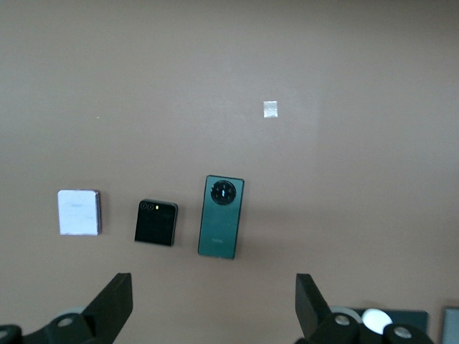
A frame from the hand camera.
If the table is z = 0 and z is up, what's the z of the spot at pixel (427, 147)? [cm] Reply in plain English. It's 0.0 cm up.
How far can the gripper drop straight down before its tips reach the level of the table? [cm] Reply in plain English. The tips are 36.8 cm up.
